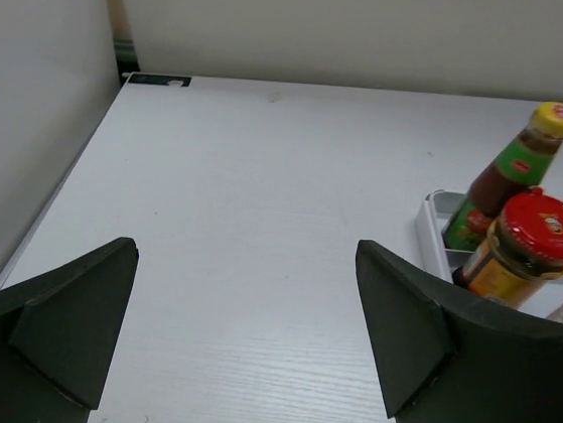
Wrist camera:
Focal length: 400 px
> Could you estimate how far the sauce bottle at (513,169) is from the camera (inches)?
Approx. 14.2 in
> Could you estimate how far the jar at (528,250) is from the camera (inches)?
Approx. 12.3 in
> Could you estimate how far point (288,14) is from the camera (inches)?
Approx. 25.3 in
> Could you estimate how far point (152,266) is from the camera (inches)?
Approx. 17.2 in
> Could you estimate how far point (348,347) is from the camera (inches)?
Approx. 15.4 in
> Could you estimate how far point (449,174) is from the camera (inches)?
Approx. 22.4 in
